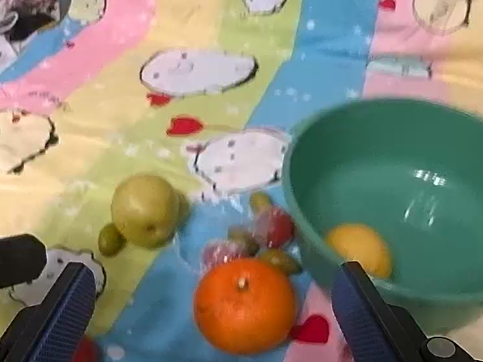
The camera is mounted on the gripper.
From the camera's view, which of left or right makes the statement 'the yellow-green pear near x=146, y=209 lies to the ___ of the yellow fruit near x=360, y=249' untrue?
Answer:
right
To reach the yellow-green pear near x=146, y=209 starting at the yellow fruit near x=360, y=249, which would be the wrong way to move in the image, right or left?
Answer:
right
Which way does the green bowl near x=445, y=153 travel if it's shoved inward, toward the photo's middle, left or right?
Answer:
left
